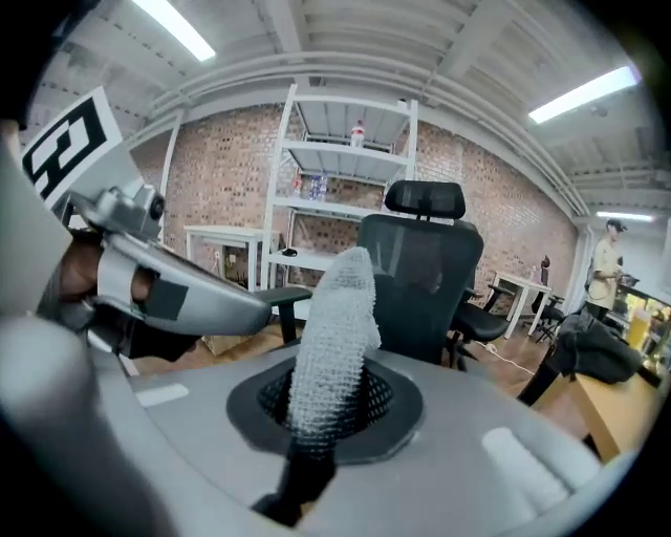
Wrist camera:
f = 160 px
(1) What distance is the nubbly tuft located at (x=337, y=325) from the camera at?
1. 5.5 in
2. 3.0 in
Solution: 2
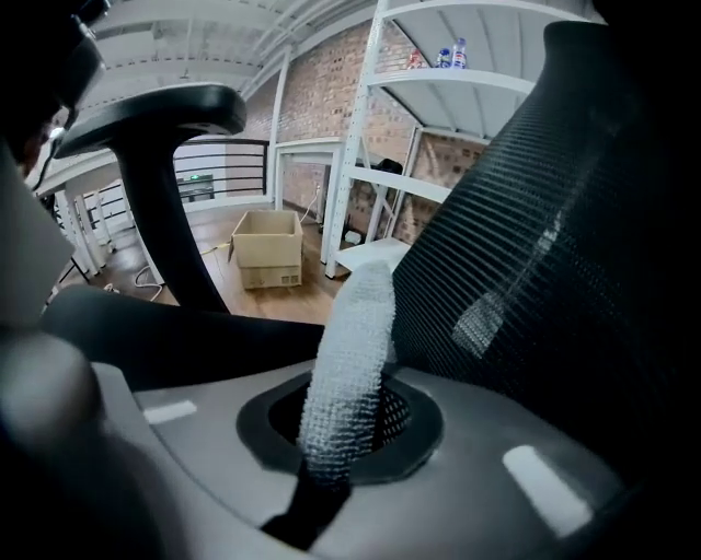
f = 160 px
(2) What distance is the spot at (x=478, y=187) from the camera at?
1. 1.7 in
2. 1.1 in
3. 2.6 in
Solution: 3
